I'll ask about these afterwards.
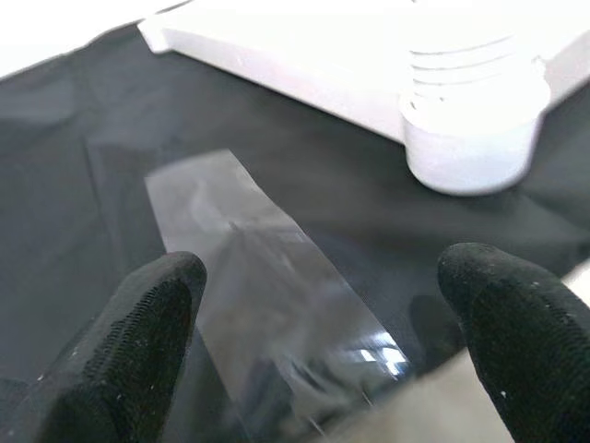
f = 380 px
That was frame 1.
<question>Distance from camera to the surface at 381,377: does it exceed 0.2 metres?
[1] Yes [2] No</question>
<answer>2</answer>
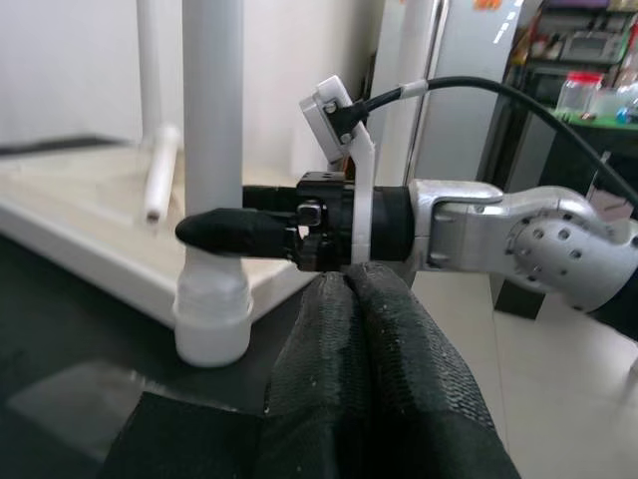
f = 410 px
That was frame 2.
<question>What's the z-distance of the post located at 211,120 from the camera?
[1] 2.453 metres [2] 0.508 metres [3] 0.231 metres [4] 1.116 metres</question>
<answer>3</answer>
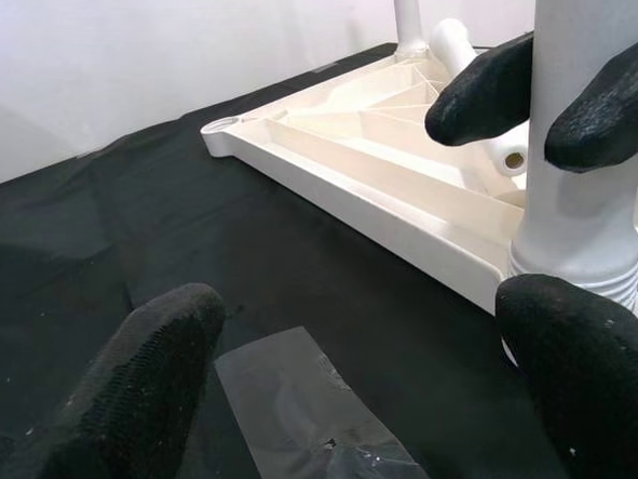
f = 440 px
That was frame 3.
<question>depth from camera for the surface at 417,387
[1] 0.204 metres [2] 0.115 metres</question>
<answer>1</answer>
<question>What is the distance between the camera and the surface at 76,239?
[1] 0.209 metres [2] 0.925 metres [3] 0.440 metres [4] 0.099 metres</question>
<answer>3</answer>
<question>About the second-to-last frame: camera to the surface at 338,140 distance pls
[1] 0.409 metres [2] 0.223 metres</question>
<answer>2</answer>
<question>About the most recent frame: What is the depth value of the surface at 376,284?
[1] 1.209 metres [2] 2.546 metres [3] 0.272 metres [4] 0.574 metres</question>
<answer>3</answer>
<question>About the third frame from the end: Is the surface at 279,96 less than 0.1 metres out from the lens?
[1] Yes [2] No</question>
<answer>2</answer>
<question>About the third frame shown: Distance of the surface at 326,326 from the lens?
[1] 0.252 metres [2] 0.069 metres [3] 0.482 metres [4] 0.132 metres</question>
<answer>1</answer>
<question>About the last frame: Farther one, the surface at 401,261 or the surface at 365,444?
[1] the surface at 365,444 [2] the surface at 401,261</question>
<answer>2</answer>
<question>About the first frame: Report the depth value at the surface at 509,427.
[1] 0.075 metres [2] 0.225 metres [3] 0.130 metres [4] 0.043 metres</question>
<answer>1</answer>
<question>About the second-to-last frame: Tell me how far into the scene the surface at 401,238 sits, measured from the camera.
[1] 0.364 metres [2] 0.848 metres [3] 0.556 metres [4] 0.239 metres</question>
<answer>4</answer>
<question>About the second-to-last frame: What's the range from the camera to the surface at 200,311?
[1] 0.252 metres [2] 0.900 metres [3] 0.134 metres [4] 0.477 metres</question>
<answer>1</answer>
